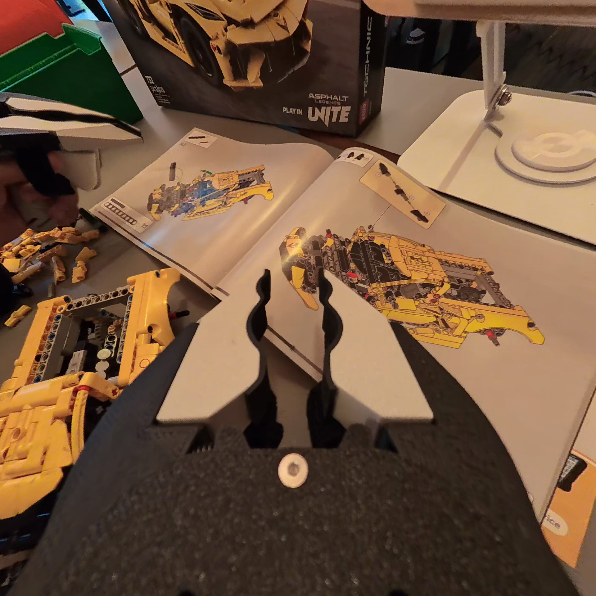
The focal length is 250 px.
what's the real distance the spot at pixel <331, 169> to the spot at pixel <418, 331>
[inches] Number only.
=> 6.4
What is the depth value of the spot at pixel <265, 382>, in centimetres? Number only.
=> 7.5
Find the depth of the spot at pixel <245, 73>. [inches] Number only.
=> 12.0
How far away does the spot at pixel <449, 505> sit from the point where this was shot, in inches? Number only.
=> 1.8
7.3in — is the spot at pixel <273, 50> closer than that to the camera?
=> no
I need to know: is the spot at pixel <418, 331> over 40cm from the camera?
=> no
